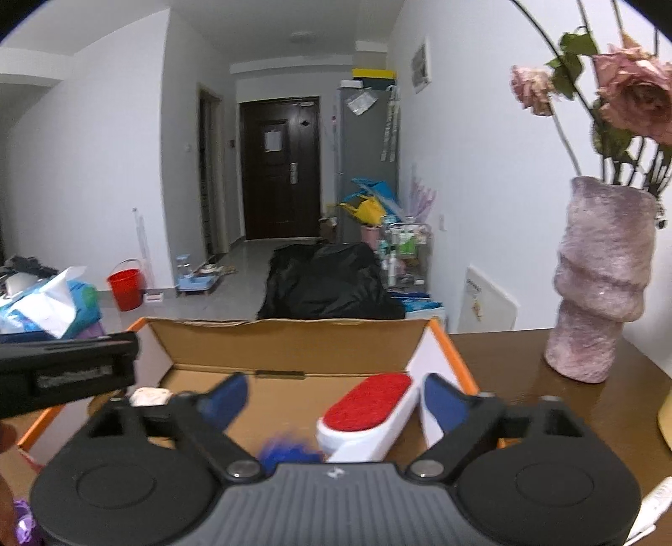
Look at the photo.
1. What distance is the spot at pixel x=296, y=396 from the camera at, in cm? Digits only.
30.9
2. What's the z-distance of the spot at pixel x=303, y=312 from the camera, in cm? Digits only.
131.2
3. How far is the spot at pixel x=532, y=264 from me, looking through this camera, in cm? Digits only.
79.4
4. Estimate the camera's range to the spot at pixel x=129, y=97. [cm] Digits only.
173.7
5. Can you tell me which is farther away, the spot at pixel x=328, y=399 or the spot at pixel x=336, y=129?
spot at pixel x=336, y=129
